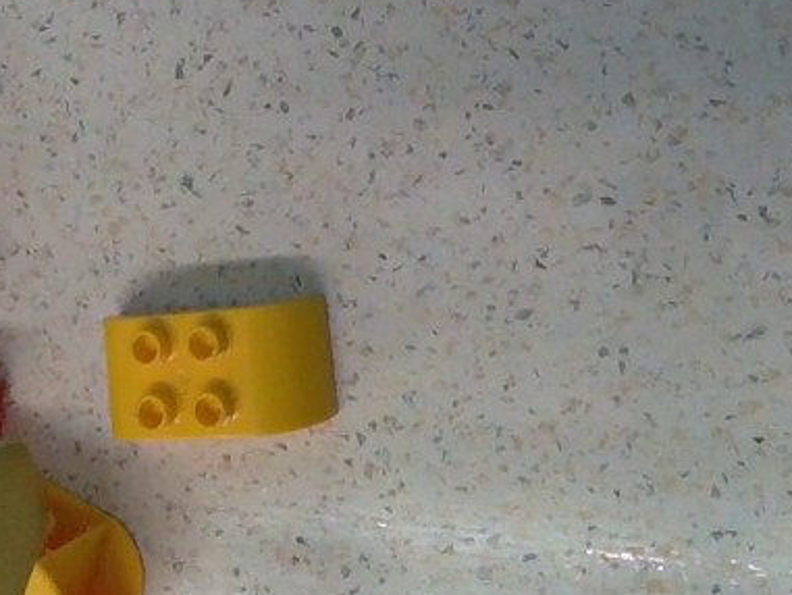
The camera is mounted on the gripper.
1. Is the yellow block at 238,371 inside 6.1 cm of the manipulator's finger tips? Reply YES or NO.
NO.
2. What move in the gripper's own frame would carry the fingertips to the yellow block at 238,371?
Left by 4.8 cm / down by 5.7 cm / forward by 8.9 cm.
